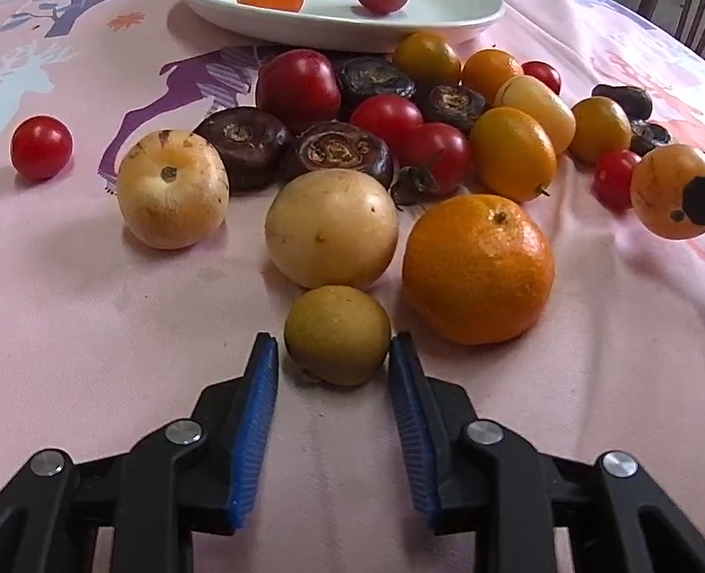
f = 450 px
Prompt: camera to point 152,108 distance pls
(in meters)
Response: About 0.209 m.

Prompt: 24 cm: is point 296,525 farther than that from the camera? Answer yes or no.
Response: No

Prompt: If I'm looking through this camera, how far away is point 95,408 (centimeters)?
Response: It's about 11.2 cm away.

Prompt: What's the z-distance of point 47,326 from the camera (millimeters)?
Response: I'd say 124 mm.

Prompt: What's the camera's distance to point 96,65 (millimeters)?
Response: Its depth is about 232 mm.

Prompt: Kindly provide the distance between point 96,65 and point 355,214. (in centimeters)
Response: approx 23.1 cm

